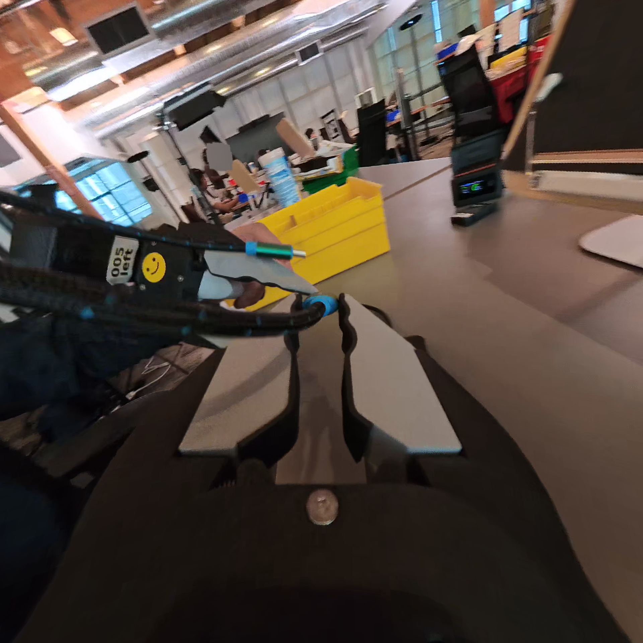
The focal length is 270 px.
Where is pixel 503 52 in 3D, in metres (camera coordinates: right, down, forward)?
(2.349, -3.475, 3.488)

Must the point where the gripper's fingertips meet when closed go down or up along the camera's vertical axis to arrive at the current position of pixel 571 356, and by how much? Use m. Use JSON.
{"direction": "down", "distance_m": 0.039}

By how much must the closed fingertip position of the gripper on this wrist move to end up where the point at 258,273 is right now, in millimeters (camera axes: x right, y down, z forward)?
(-48, -23, 55)

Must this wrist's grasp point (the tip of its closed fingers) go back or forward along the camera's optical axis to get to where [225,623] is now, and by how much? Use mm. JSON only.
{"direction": "back", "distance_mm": 115}

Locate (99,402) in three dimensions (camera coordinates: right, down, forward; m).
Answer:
(-1.422, 0.518, 1.726)

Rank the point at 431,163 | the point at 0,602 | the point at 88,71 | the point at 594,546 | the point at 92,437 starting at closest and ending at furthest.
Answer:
the point at 594,546
the point at 0,602
the point at 92,437
the point at 431,163
the point at 88,71

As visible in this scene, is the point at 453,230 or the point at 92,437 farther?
the point at 92,437

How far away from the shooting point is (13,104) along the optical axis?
3.68m

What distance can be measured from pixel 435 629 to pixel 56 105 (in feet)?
24.29

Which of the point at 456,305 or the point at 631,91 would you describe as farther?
the point at 456,305

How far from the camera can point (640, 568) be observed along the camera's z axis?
0.368ft

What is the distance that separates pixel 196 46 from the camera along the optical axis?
16.361 feet

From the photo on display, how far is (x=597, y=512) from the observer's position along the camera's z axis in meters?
0.13

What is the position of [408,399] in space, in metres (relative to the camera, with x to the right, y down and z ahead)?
(0.024, 0.022, 0.076)

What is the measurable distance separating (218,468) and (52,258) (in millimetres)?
179

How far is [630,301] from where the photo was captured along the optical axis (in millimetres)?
208

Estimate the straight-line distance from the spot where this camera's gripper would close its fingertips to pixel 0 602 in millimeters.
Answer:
362

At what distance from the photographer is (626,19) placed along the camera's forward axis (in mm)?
184

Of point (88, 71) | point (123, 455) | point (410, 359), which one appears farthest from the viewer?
point (88, 71)

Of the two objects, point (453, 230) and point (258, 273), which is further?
point (453, 230)

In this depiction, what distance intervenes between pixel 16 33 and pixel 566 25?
231.36 inches

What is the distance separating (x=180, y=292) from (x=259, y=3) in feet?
17.38

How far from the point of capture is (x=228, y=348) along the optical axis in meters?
0.10

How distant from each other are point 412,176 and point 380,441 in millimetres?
874

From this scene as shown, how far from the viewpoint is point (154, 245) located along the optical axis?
0.746 feet

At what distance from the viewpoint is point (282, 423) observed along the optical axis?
6.9 cm

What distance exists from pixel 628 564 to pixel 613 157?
237 mm
